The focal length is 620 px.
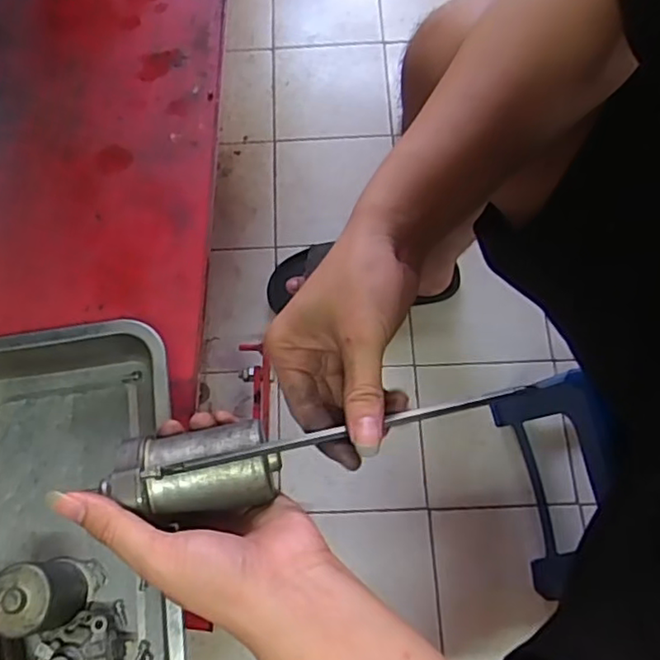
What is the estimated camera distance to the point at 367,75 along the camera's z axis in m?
1.042

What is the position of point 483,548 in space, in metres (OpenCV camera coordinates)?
(0.201, 0.285, 0.820)

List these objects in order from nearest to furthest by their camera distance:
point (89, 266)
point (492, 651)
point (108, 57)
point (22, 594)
point (22, 594) < point (89, 266) < point (108, 57) < point (492, 651)

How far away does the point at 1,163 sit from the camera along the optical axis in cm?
64.0

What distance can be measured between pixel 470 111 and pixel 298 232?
61.6cm

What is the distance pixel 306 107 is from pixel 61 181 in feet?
1.688

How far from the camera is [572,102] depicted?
0.386 m

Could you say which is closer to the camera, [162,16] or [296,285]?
[162,16]

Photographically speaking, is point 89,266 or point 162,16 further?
point 162,16

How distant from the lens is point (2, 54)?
0.679 m

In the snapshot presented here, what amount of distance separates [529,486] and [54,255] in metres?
0.658

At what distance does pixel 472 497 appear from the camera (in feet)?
2.754

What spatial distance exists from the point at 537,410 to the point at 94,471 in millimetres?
495

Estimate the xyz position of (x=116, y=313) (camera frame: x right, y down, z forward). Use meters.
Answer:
(-0.202, -0.016, 0.577)

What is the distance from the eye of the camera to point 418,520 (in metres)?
0.831

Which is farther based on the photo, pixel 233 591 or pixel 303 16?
pixel 303 16

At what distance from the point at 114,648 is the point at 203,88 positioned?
53.8 centimetres

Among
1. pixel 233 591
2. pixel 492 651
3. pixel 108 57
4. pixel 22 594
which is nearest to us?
pixel 233 591

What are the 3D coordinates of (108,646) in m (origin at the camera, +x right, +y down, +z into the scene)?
(-0.168, 0.240, 0.467)

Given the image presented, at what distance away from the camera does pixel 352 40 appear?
1064 mm

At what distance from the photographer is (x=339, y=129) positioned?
1.012m

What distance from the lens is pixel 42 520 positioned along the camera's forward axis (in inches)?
20.42

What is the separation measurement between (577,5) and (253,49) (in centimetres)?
81.0
